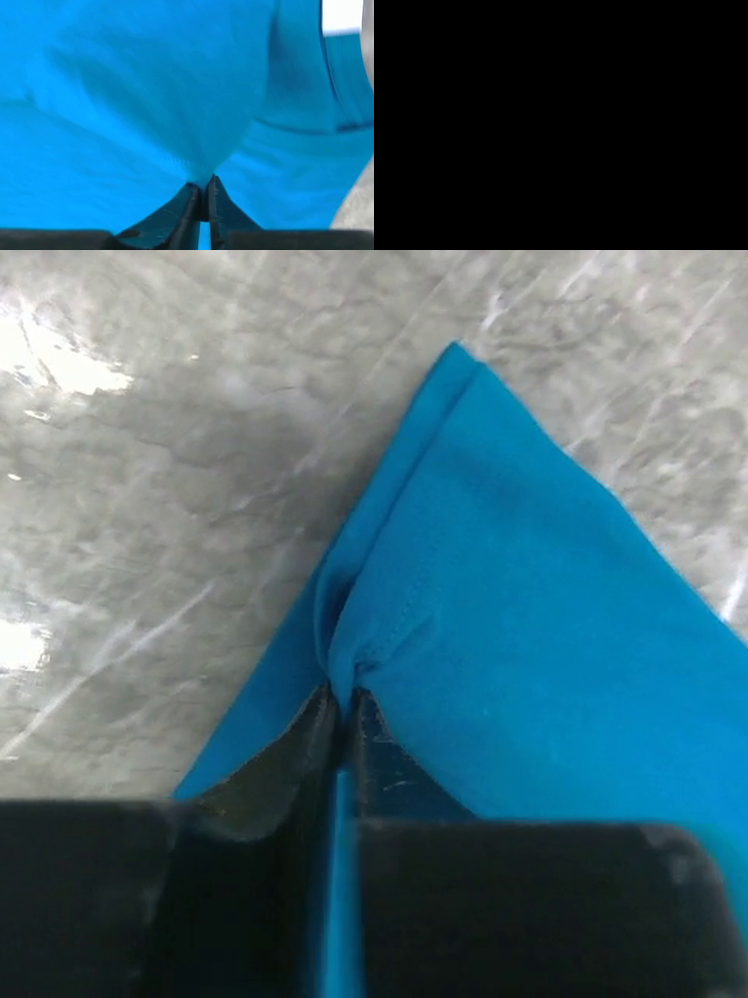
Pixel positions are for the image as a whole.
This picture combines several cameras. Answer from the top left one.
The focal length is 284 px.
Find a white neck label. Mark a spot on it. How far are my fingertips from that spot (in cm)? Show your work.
Where the fingertips would meet: pixel (205, 182), depth ≈ 14.9 cm
White neck label: pixel (342, 7), depth ≈ 18.1 cm
Forward = object depth - fingertip depth = 18.1 - 14.9 = 3.2 cm
Right of the fingertips ≈ 8.8 cm
Down from the fingertips ≈ -10.8 cm
Distance = √(forward² + right² + down²) = √(3.2² + 8.8² + (-10.8)²) = 14.3 cm
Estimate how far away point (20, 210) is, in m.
0.29
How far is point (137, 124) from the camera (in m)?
0.23
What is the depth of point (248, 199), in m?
0.25
